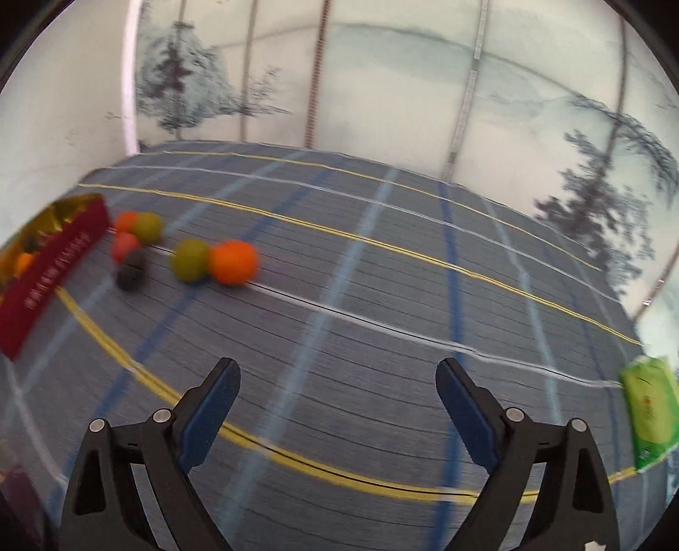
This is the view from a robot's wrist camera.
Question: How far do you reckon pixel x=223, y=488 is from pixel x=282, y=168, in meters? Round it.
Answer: It's about 0.46 m.

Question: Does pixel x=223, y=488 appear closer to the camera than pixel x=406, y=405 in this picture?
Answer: Yes

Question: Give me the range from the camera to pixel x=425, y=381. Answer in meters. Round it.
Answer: It's roughly 0.16 m from the lens.

